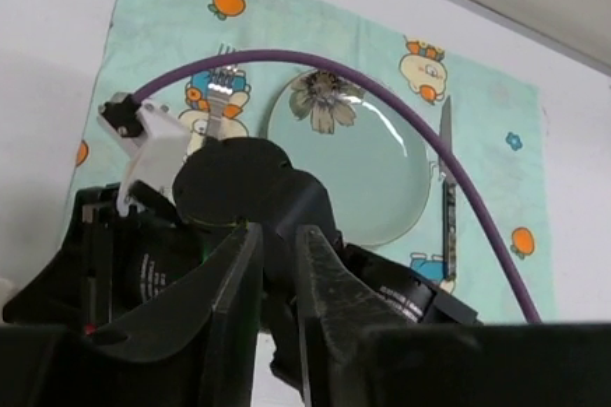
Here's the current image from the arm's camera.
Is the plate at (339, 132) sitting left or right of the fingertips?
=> Looks like right.
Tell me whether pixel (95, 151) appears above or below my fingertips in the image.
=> In the image, pixel (95, 151) is above the fingertips.
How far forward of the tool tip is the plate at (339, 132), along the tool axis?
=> Still 326 mm.
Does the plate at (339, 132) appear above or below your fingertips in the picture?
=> In the picture, the plate at (339, 132) is above the fingertips.
